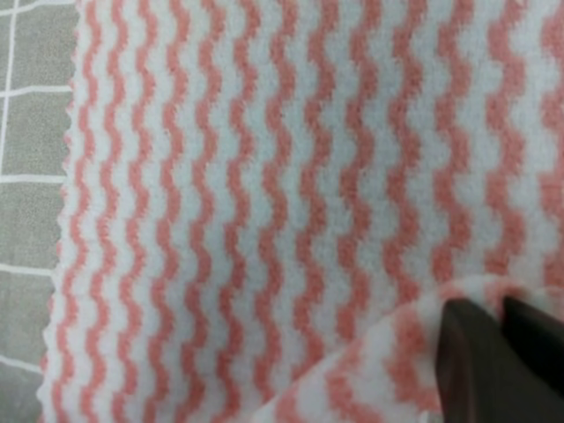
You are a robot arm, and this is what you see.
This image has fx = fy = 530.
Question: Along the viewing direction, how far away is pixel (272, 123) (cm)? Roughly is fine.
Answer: The distance between the lens and pixel (272, 123) is 19cm.

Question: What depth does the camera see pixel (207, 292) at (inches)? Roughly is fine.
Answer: From the viewpoint of this photo, pixel (207, 292) is 8in away.

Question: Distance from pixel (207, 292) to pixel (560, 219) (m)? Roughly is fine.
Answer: The straight-line distance between pixel (560, 219) and pixel (207, 292) is 0.11m.

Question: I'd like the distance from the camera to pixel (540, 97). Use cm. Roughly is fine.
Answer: Pixel (540, 97) is at a depth of 15cm.

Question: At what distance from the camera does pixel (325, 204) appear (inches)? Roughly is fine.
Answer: From the lens, pixel (325, 204) is about 7in away.

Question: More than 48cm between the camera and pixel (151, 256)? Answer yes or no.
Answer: no

